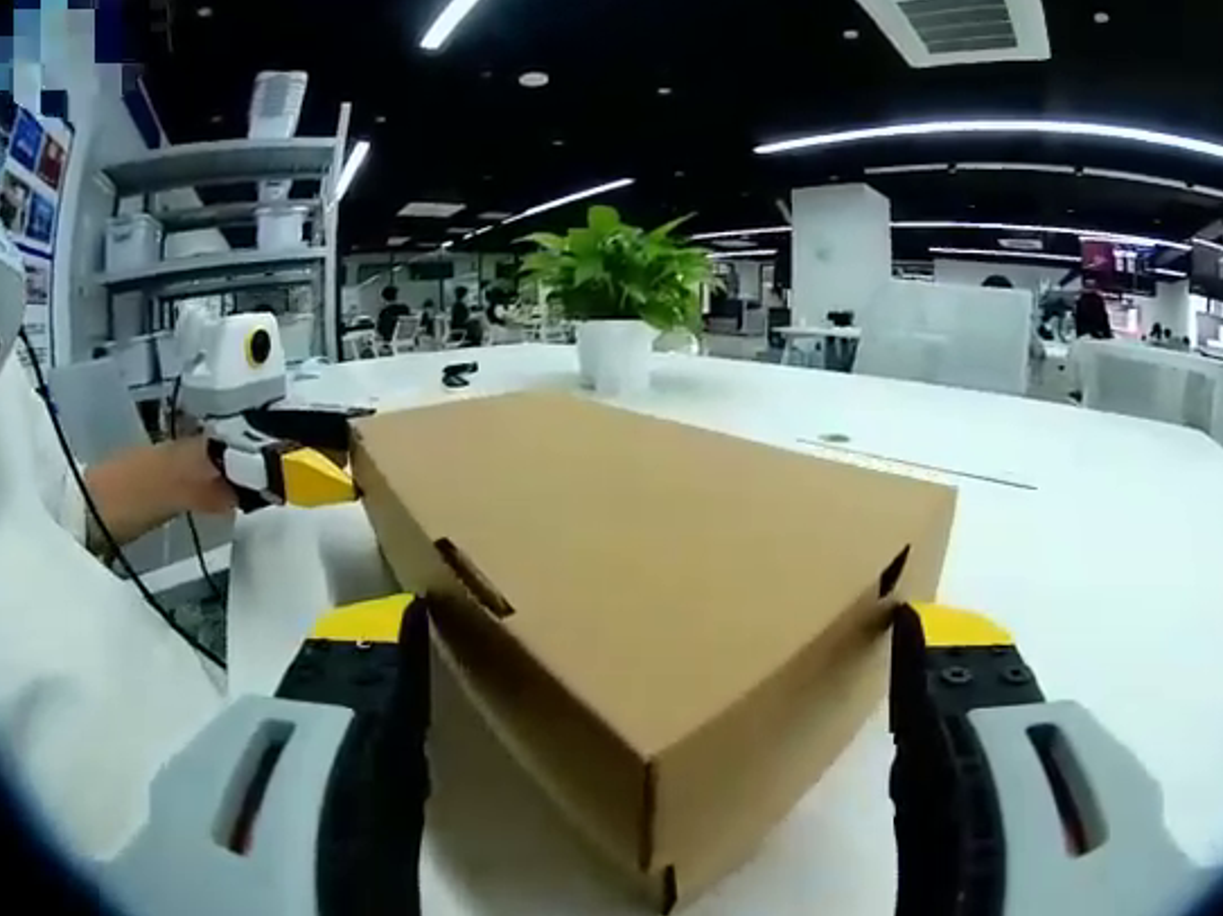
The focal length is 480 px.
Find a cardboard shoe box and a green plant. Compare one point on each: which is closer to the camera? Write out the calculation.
Cardboard shoe box: at (662, 596), depth ≈ 9.3 cm
Green plant: at (612, 269), depth ≈ 79.9 cm
Comparison: 9.3 < 79.9
Closer: cardboard shoe box
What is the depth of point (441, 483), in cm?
15.7
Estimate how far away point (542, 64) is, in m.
2.64
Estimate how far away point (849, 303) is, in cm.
463.2
